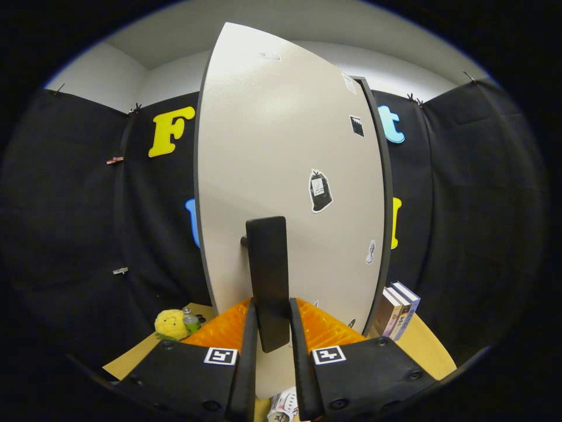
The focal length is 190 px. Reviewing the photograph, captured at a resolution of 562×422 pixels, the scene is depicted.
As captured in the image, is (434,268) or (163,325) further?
(434,268)

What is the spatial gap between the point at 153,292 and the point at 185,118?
1056 millimetres

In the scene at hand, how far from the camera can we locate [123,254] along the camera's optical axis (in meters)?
0.725

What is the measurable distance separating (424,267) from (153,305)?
5.146 feet

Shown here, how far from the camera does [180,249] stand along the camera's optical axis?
2.604 feet

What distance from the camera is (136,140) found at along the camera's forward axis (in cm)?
76.3

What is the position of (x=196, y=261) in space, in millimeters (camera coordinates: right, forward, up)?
(-387, 797, -262)

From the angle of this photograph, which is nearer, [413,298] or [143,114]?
[413,298]

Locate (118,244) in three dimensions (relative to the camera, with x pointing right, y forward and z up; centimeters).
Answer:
(-84.0, 71.4, -18.8)

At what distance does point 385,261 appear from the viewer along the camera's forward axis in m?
0.333

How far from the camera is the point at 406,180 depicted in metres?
0.827

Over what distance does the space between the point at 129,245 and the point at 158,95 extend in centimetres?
103.4

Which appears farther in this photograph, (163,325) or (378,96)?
(378,96)

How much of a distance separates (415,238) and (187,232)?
1159 mm

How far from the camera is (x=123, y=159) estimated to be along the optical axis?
2.422 ft

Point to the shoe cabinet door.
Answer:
(283, 146)

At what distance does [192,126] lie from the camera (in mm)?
774

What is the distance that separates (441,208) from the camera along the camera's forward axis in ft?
2.559
